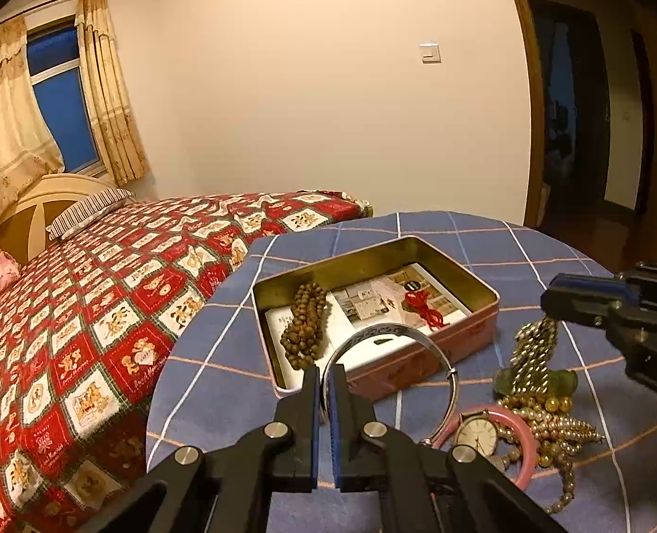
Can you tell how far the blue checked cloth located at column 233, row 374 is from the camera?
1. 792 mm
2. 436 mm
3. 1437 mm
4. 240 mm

4

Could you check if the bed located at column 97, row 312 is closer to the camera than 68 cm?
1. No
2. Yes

2

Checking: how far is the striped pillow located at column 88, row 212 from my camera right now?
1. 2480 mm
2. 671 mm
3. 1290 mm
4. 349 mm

3

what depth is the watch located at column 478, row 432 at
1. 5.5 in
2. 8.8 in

1

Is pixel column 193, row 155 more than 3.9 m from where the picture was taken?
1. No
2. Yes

1

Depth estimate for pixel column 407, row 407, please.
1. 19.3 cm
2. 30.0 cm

1

